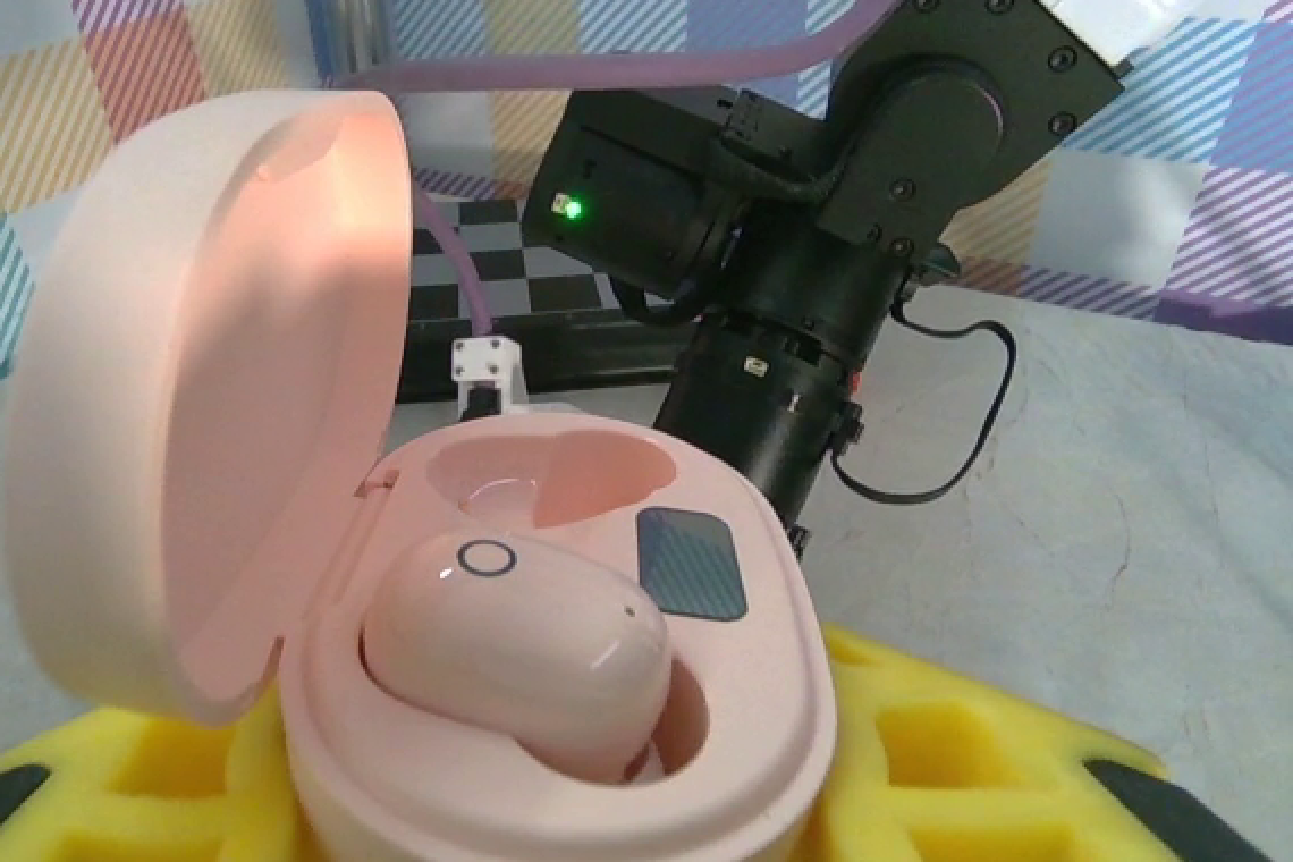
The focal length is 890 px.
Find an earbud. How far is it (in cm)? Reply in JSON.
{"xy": [509, 636], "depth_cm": 5.9}
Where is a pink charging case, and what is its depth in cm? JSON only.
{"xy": [182, 298], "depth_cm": 5.1}
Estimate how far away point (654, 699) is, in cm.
6.1
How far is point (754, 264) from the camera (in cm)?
28.5
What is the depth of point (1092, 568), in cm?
37.7
